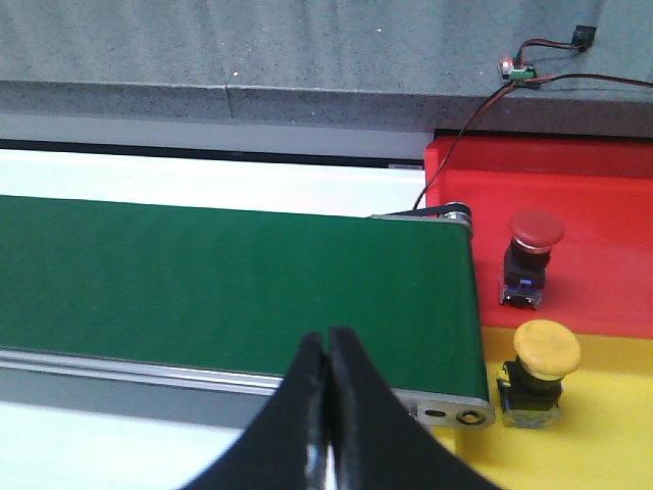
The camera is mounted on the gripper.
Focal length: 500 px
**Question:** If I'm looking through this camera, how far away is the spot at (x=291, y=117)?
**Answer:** ~53.7 centimeters

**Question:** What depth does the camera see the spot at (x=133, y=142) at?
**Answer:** ~60.7 centimeters

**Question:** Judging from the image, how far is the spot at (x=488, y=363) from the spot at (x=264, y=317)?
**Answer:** ~17.3 centimeters

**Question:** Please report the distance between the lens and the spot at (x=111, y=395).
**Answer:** ~36.2 centimeters

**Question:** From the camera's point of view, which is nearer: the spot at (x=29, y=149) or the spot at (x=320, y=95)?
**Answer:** The spot at (x=320, y=95)

